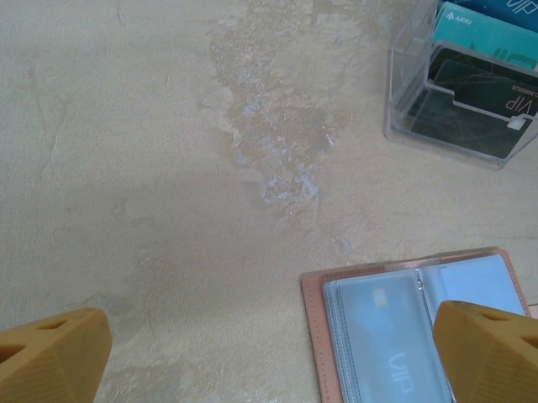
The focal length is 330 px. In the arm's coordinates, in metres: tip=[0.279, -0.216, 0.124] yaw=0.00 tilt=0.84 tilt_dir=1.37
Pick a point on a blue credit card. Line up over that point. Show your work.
Blue credit card: at (462, 27)
Going straight down, the gripper lands at: (227, 321)
Offset right in the picture ~ 0.155 m
Offset up in the picture ~ 0.200 m
Picture right, in the arm's axes = (cos(yaw), sin(yaw)) = (cos(0.00), sin(0.00)) = (1.000, 0.000)
Picture up, in the arm's axes = (-sin(yaw), cos(yaw)) = (0.000, 1.000)
Move = offset right * picture right + offset up * picture up = 0.155 * (1.000, 0.000) + 0.200 * (0.000, 1.000) = (0.155, 0.200) m
Target = tip + move = (0.279, -0.216) + (0.155, 0.200) = (0.434, -0.016) m
Length of the move = sqrt(0.155**2 + 0.200**2) = 0.253 m
Lined up before moving (within 0.02 m)? 0.253 >= 0.02, so no
